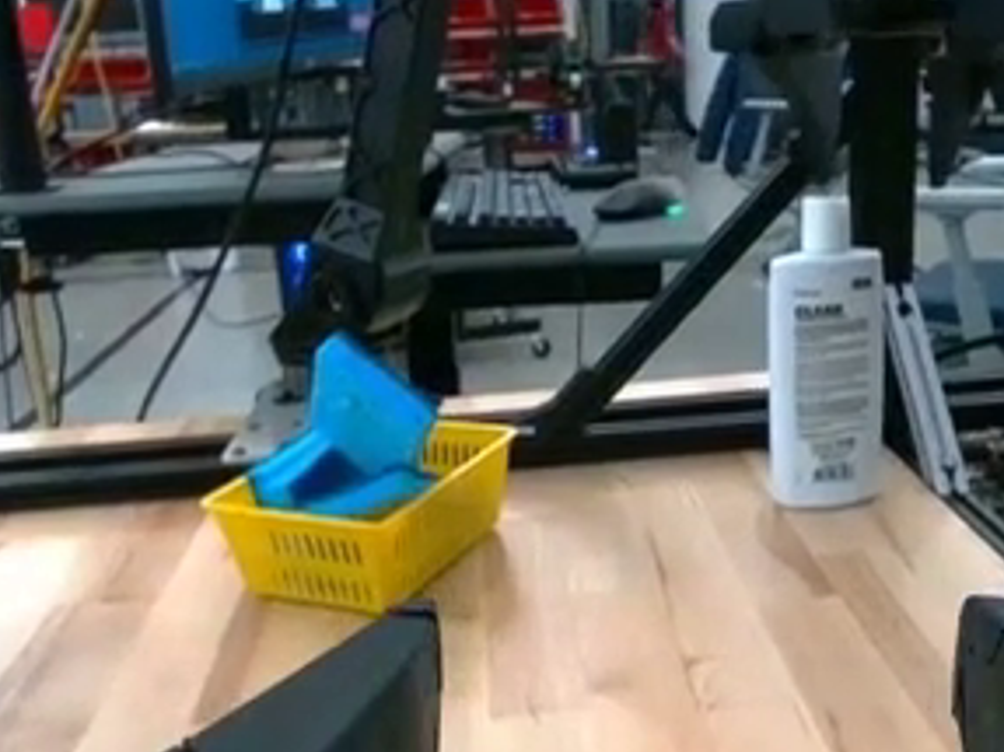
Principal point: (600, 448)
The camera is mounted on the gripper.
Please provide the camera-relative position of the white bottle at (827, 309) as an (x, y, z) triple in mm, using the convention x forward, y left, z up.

(658, -131, 80)

